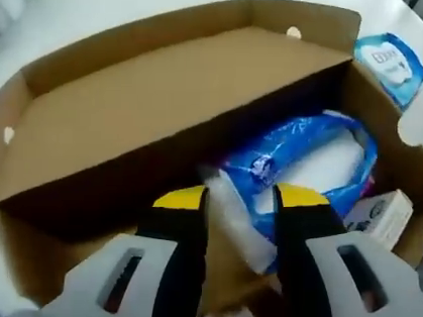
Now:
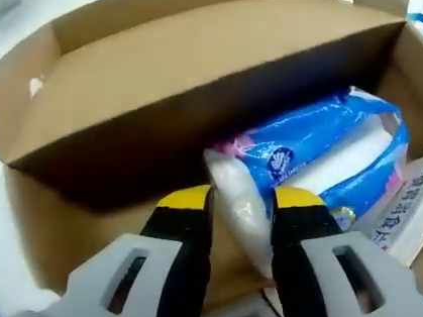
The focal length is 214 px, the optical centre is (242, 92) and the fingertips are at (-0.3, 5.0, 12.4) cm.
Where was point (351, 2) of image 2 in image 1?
[299, 38]
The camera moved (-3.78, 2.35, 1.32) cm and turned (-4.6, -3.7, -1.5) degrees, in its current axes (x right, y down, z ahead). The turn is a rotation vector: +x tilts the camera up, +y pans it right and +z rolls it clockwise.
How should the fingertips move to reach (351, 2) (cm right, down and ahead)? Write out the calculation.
In image 1: (299, 38)
Lens distortion: too large to triangulate
Estimated depth ≈ 19.0 cm
Right of the camera ≈ 11.6 cm
Down from the camera ≈ -9.5 cm
Offset = (right, down, depth) - fingertips = (11.6, -9.5, 19.0) - (-0.3, 5.0, 12.4) = (11.9, -14.5, 6.6) cm
If I closed now, would that point be between the fingertips? no
